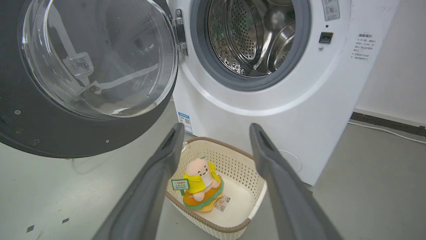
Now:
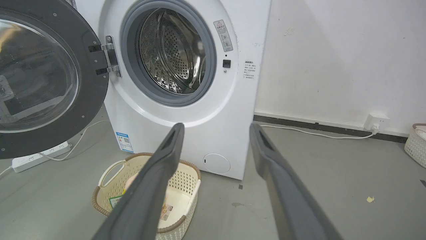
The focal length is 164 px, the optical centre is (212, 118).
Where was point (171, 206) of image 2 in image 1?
[228, 197]
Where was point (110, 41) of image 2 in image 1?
[180, 15]
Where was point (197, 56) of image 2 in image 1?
[269, 32]
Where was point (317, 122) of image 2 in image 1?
[422, 126]
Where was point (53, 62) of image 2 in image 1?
[127, 39]
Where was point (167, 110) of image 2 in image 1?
[234, 95]
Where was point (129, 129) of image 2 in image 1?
[190, 111]
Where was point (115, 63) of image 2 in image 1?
[183, 40]
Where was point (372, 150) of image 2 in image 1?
out of view
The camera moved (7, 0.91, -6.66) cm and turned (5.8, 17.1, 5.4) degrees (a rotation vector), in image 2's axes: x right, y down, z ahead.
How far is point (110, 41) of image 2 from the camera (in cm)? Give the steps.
Same point in image 1: (180, 15)
Lens distortion: small
Corrected for the turn = (180, 15) rotated by (-5.8, -17.1, -5.4) degrees = (118, 32)
Shift in y = 32 - 41 = -9 px, too small to triangulate
Depth by eye ~ 54.3 cm
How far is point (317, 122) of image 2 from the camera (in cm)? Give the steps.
Same point in image 1: (422, 126)
Lens distortion: too large to triangulate
Depth by eye ~ 99.5 cm
